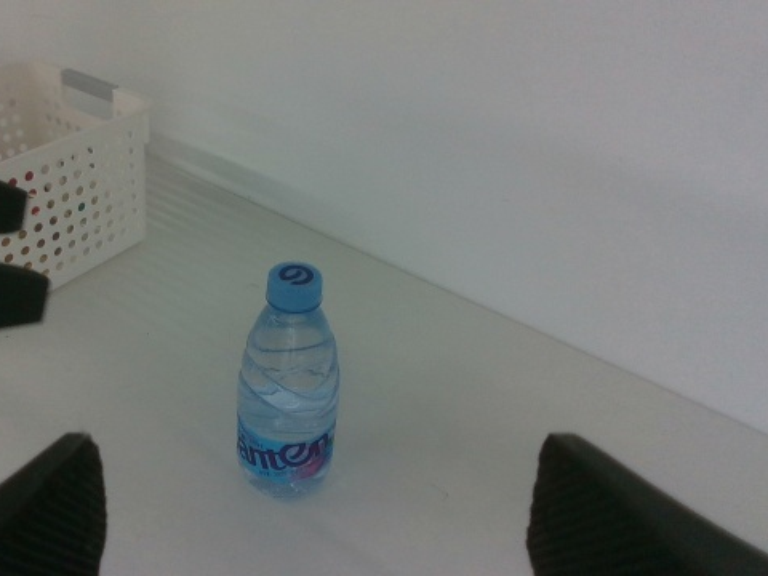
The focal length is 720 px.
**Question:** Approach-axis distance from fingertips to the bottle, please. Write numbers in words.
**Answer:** Twenty-seven centimetres.

